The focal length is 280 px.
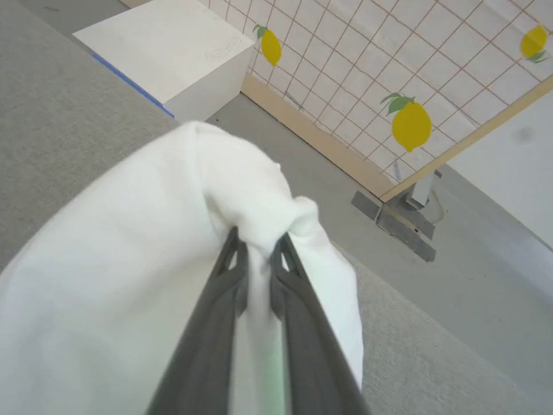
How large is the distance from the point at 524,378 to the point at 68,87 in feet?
3.324

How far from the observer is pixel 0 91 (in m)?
0.156

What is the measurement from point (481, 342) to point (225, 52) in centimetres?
86.6

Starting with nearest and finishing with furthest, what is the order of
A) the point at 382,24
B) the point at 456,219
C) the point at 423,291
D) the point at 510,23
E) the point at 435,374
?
the point at 435,374 → the point at 510,23 → the point at 382,24 → the point at 423,291 → the point at 456,219

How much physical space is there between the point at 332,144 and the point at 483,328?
0.564m

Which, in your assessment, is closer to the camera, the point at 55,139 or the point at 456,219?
the point at 55,139

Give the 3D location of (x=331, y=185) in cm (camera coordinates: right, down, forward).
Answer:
(13.6, -5.3, 72.7)

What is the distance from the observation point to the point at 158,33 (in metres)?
0.534

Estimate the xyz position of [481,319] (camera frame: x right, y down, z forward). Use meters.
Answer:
(0.492, 0.268, 0.721)

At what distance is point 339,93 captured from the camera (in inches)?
24.14

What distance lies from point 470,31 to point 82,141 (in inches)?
21.45

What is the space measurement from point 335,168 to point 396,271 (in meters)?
0.285

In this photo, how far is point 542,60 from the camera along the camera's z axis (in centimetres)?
42.4

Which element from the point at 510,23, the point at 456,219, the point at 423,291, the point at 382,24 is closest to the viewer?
the point at 510,23

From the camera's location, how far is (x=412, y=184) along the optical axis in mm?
675

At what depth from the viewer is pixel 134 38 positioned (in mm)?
503

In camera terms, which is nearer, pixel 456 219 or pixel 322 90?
pixel 322 90

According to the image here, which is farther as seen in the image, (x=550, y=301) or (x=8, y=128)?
(x=550, y=301)

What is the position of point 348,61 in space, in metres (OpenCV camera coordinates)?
(0.138, -0.281, 0.558)

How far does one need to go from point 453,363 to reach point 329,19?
553 mm

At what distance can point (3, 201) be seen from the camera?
0.425ft

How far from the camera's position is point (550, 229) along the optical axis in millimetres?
766

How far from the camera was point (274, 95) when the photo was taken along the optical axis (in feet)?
2.285
